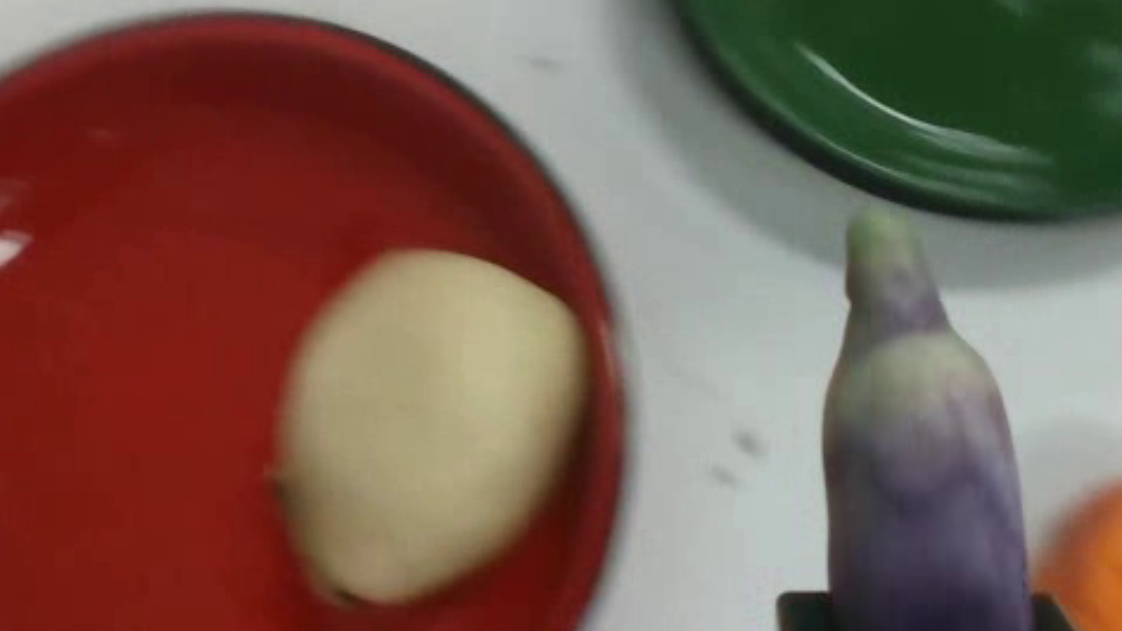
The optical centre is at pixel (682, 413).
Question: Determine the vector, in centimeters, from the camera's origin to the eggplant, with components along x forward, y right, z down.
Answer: (14.5, 2.5, 1.2)

